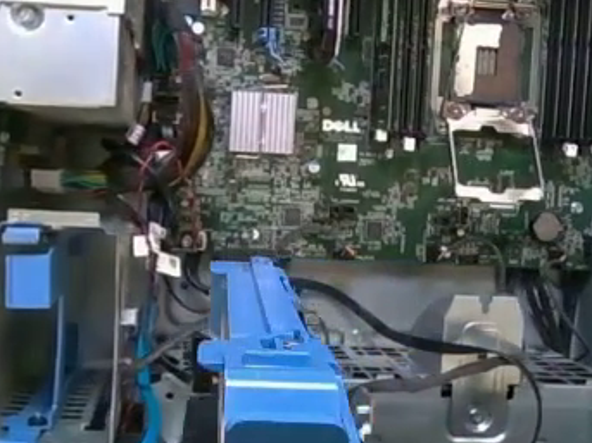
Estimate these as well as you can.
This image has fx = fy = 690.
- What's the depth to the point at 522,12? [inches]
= 20
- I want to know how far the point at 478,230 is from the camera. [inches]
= 20
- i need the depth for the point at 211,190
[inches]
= 19
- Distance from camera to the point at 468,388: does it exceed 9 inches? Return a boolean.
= true
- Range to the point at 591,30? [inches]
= 20
